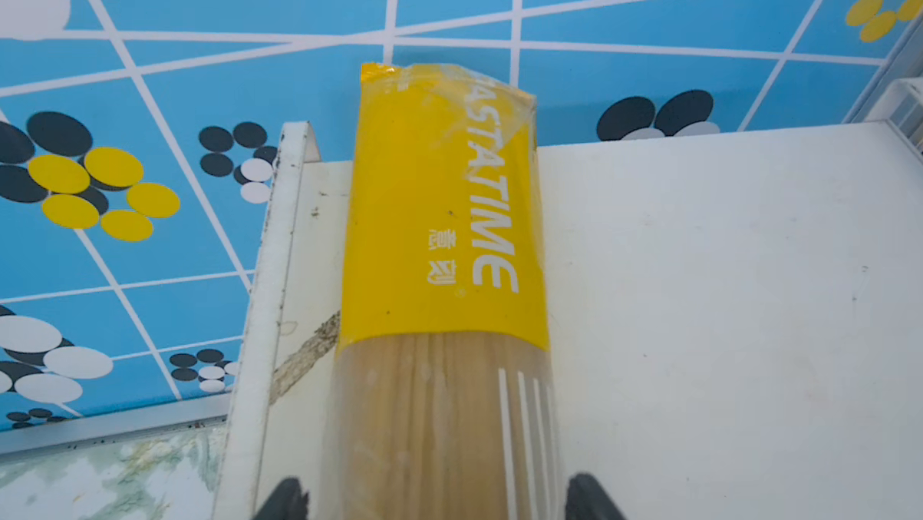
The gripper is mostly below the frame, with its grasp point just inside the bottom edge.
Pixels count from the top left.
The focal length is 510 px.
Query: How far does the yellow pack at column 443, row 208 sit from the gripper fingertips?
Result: That's about 106 mm.
